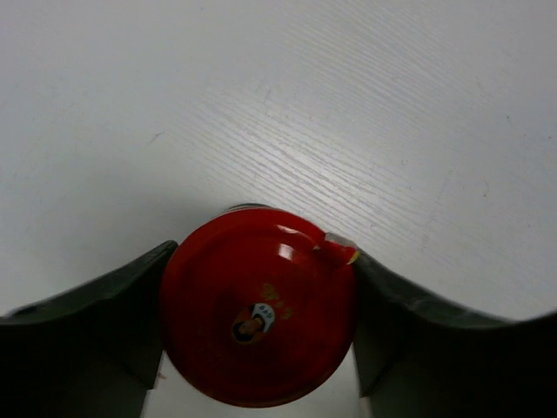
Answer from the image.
Q1. how far between the surface at (352, 100) and the surface at (283, 16)
Reply in plain English.
A1. They're about 7.7 centimetres apart.

Q2. What's the camera's distance to the surface at (385, 232)? Reply in plain English.
A2. Approximately 25.0 centimetres.

Q3. what is distance of the surface at (280, 190) to the camera
Reply in plain English.
A3. It's 24.3 centimetres away.

Q4. Measure the surface at (280, 190) to the surface at (284, 225), straight line. Reply in plain English.
A4. 13.7 centimetres

Q5. how far away is the surface at (352, 100) from the camera in this shot
Reply in plain English.
A5. Somewhere near 24.5 centimetres.

Q6. i need the depth for the surface at (284, 225)
Reply in plain English.
A6. Roughly 10.8 centimetres.

Q7. Which has the larger depth value, the surface at (283, 16) or the surface at (237, 332)? Reply in plain English.
A7. the surface at (283, 16)

